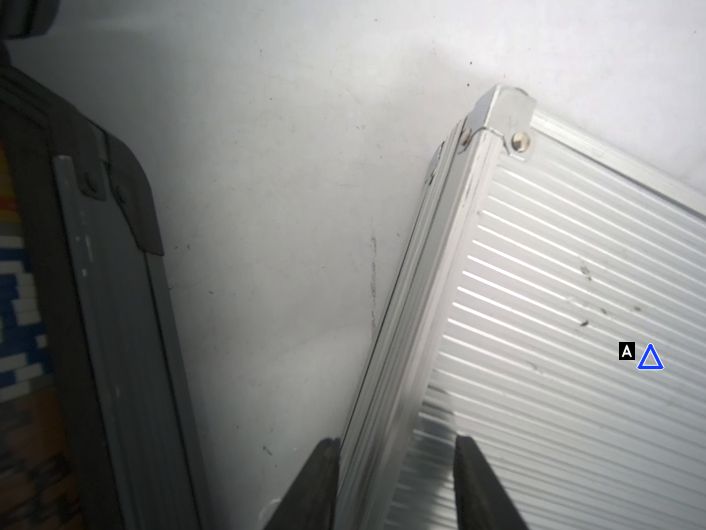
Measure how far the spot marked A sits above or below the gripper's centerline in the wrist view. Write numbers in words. up: six millimetres
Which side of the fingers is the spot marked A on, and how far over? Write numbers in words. right: ninety-three millimetres
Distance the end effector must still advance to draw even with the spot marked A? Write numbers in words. thirty-four millimetres
